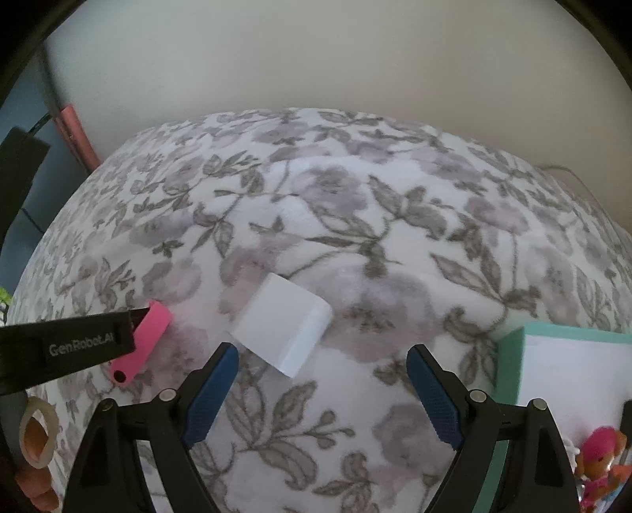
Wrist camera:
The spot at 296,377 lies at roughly 5 in from the camera.
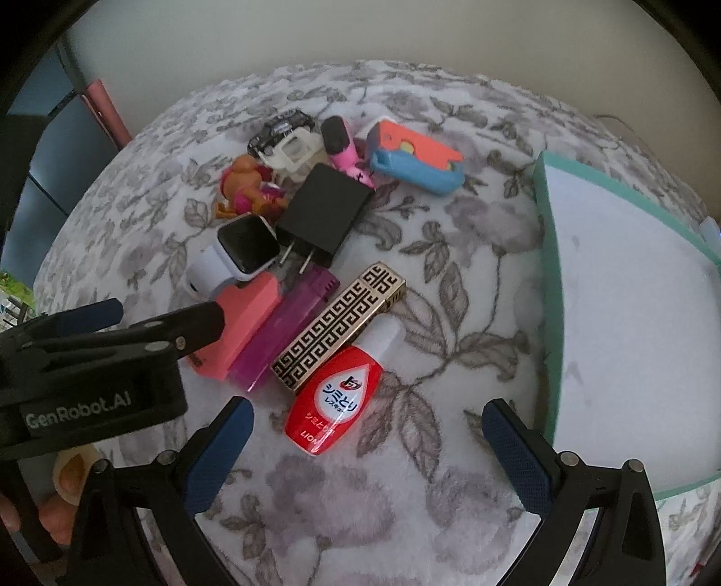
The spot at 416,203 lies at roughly 7 in from the camera.
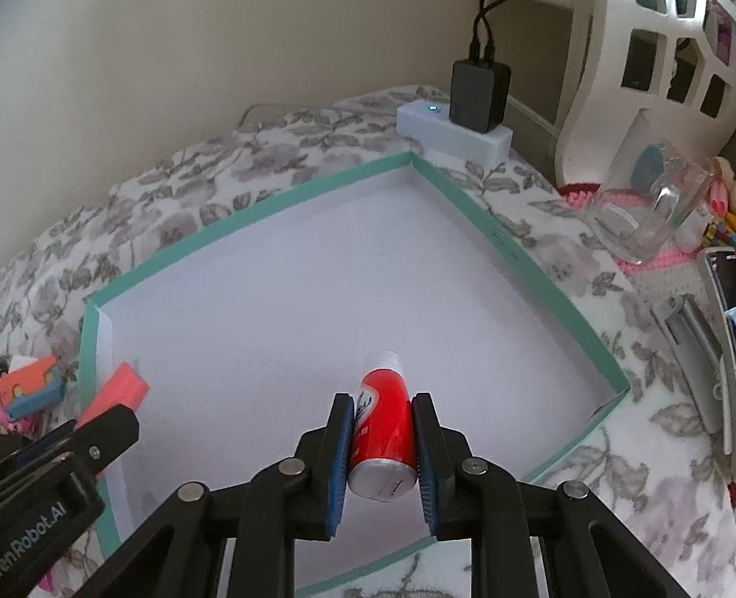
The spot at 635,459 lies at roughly 5 in from the camera.
